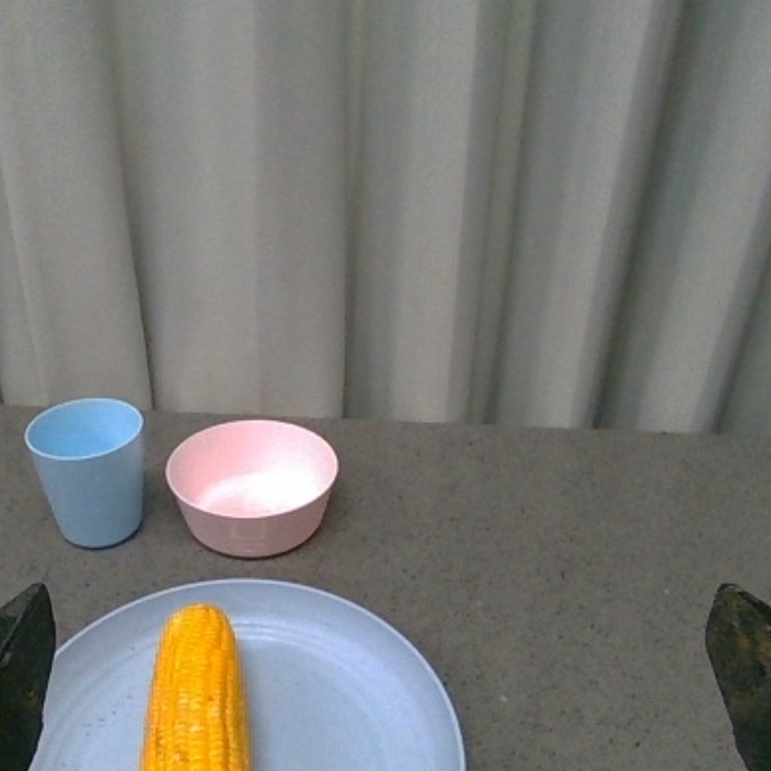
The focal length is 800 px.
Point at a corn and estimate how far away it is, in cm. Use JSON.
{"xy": [194, 746], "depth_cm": 35.0}
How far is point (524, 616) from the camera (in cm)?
48.6
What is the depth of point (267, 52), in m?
0.54
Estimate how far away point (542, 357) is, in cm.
67.5
